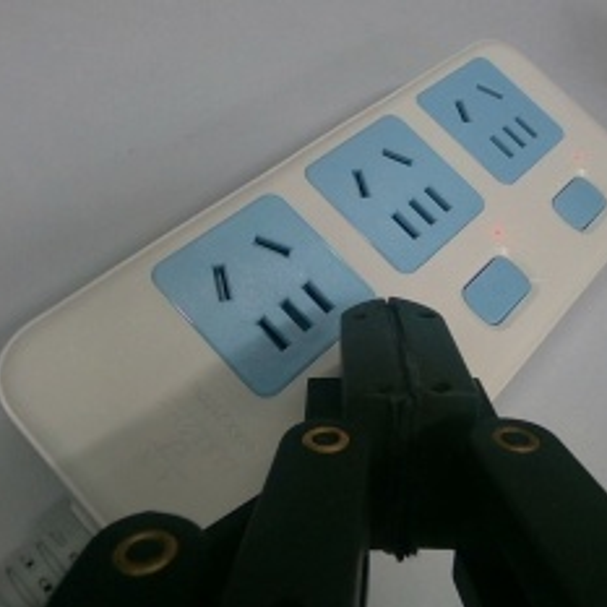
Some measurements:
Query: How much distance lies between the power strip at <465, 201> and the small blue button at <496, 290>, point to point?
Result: 2.4cm
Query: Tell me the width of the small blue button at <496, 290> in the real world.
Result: 1.1cm
